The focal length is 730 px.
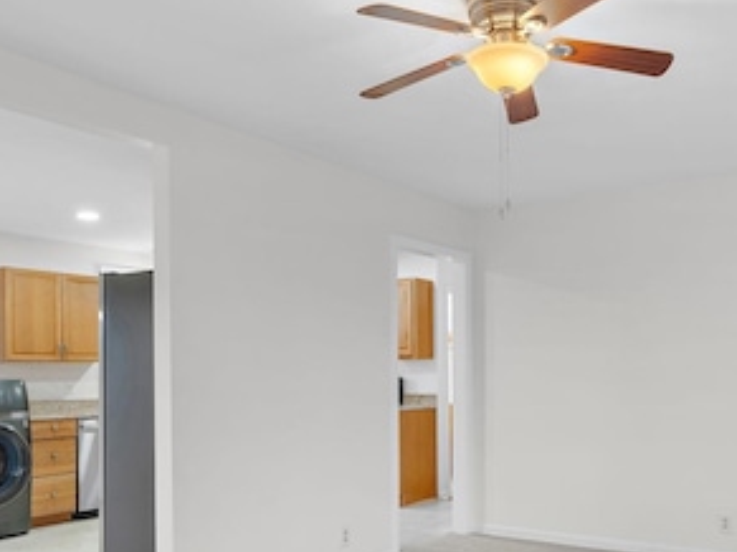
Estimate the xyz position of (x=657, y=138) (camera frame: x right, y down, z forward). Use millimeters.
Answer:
(1544, -722, 3849)

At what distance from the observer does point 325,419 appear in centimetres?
427

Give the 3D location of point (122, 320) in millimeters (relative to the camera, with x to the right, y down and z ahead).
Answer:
(-1299, 267, 4181)

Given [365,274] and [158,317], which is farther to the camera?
[365,274]

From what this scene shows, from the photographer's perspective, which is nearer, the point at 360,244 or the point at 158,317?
the point at 158,317

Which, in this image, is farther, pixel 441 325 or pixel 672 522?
pixel 441 325

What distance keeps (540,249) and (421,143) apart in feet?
5.30

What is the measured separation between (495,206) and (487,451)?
1.84 meters

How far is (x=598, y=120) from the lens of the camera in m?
3.62

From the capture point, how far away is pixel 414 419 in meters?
6.96

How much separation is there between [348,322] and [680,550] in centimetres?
259

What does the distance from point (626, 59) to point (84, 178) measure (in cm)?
364

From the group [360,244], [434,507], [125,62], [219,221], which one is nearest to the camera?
[125,62]

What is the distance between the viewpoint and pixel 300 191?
4277 mm

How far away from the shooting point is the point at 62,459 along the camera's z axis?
6293 millimetres

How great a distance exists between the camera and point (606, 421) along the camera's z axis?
15.7 feet

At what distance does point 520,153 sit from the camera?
4.19m

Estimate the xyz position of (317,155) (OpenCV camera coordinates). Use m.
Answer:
(-0.25, -0.65, 4.36)

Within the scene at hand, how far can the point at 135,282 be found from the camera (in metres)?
4.14

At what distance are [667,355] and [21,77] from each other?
3.78m

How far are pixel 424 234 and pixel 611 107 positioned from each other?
195 centimetres

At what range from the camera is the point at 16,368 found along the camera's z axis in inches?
263

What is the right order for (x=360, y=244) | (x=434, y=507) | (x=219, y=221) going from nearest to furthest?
(x=219, y=221)
(x=360, y=244)
(x=434, y=507)
